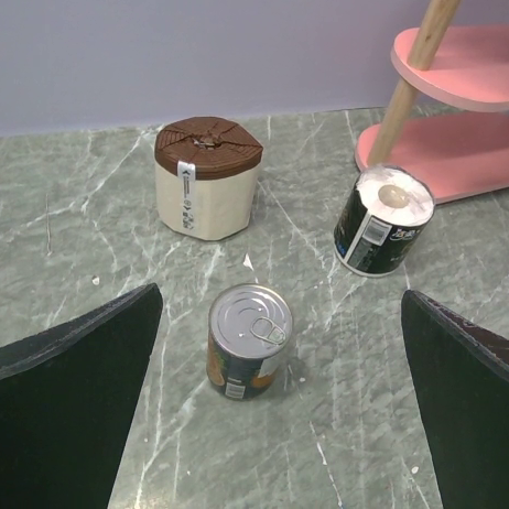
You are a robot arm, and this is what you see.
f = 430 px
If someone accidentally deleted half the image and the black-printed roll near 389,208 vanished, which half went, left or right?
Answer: right
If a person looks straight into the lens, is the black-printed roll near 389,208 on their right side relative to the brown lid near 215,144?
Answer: no
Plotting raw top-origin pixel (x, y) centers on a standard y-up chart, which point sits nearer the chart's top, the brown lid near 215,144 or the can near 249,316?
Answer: the can
